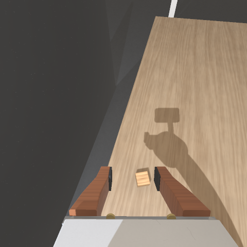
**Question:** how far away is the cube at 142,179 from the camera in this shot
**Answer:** Approximately 41.6 cm.

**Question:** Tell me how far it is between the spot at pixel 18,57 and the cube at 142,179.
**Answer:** Approximately 53.3 cm.

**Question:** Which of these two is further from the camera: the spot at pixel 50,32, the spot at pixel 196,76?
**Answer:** The spot at pixel 196,76.

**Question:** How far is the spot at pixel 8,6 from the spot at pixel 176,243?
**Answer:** Approximately 60.8 cm.

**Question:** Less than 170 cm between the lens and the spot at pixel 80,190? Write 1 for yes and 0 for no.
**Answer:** 1

